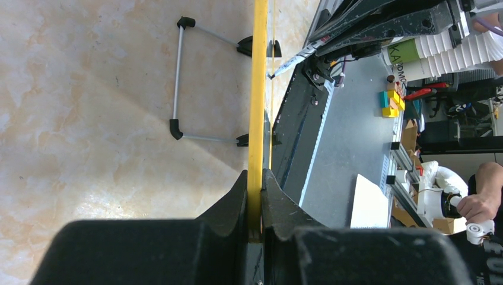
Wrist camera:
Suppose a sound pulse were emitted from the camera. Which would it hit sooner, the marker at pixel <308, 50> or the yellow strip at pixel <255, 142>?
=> The yellow strip.
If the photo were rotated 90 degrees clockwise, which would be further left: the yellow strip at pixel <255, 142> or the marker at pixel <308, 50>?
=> The yellow strip.
